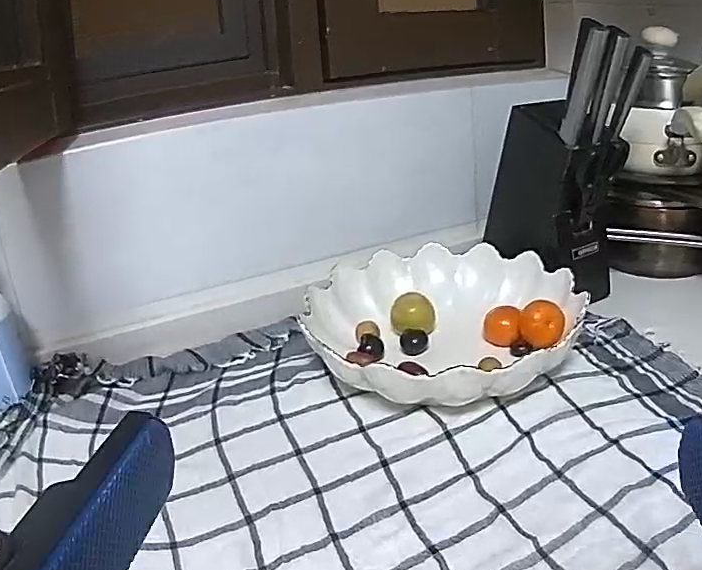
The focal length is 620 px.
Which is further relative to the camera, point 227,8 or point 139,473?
point 227,8

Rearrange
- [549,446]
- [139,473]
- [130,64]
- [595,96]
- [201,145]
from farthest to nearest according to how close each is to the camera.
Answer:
[130,64] → [201,145] → [595,96] → [549,446] → [139,473]

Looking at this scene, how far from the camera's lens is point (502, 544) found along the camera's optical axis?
15.24 inches

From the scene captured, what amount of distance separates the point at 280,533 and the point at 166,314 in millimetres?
334

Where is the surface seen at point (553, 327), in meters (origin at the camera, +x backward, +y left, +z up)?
(-0.569, -0.194, -0.043)

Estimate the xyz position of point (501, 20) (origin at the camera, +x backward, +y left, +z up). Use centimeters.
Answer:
(-80.9, -21.1, 38.0)

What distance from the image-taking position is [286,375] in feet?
2.055

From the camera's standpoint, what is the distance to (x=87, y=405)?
57.8 centimetres

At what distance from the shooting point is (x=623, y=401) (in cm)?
51.2

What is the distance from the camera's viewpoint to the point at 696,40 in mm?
659

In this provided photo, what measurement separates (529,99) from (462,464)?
537 mm

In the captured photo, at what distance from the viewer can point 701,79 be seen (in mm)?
577

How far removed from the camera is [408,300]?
64.6 cm

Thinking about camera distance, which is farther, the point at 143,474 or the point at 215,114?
the point at 215,114

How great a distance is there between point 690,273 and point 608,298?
0.140 meters

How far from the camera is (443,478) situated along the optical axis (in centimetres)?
45.9

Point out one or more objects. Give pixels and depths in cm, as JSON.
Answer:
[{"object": "white scalloped bowl", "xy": [368, 287], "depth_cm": 69.8}, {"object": "knife block", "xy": [550, 200], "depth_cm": 63.4}, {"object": "green round fruit", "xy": [414, 310], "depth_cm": 64.1}, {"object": "checked cloth", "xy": [395, 560], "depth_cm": 38.8}]

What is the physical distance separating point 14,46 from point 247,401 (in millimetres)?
409
